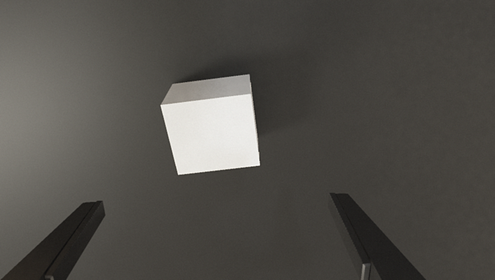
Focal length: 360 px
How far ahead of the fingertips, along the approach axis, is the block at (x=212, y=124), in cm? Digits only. 6
